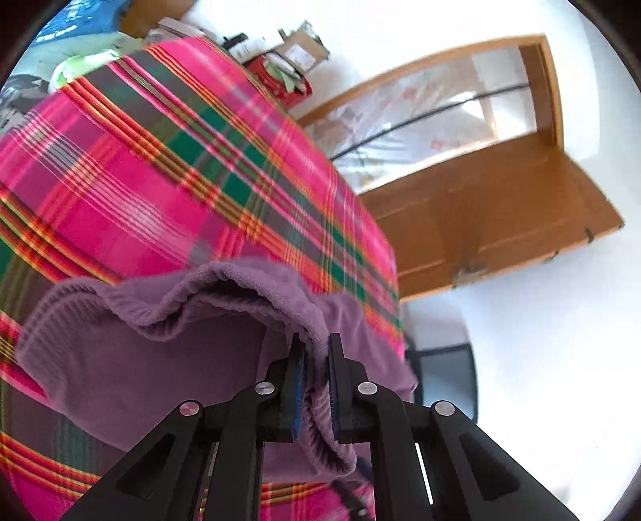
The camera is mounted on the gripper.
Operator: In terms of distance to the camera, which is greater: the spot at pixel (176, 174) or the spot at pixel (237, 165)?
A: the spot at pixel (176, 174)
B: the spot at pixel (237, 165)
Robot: B
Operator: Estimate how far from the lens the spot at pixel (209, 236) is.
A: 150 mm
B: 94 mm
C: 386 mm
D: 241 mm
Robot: D
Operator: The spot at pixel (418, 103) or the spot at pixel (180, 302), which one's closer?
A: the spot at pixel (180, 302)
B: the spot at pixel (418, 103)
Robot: A
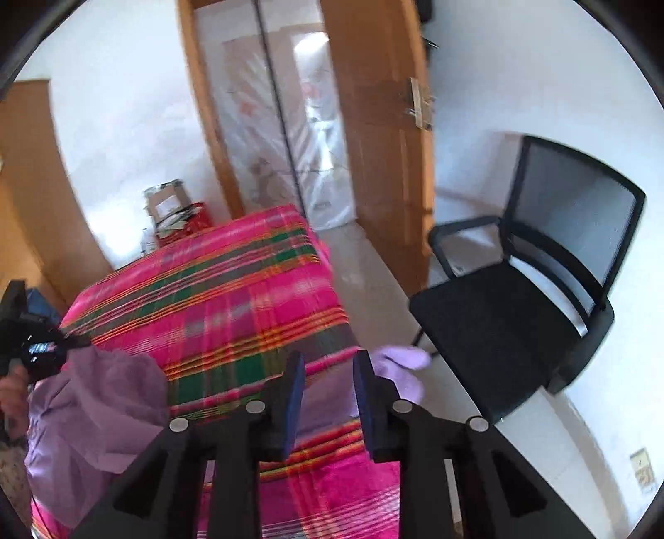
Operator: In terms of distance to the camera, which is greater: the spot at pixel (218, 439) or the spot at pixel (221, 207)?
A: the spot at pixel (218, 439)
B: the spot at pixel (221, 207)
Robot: B
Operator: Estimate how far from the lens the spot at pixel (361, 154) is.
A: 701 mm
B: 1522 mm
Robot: B
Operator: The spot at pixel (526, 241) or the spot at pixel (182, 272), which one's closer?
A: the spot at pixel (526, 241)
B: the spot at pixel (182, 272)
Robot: B
